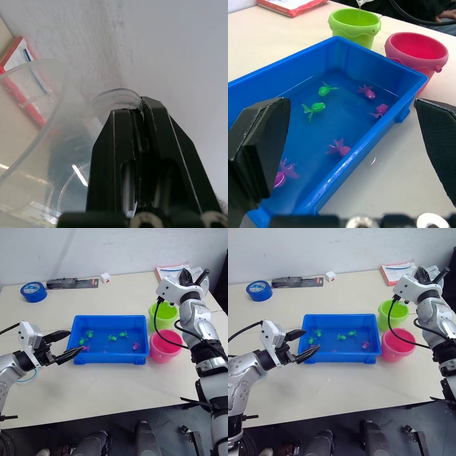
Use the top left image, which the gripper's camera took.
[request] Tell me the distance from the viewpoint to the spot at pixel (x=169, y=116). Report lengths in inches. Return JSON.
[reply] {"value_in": 3}
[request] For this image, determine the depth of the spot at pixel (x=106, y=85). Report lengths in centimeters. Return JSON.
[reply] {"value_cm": 65}
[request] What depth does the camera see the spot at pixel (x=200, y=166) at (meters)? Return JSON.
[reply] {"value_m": 0.06}
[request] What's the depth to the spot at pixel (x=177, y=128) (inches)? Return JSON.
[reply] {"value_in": 3}
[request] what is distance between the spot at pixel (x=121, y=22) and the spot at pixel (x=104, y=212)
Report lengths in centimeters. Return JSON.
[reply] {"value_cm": 56}
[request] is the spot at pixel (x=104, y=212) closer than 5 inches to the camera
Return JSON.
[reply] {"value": true}
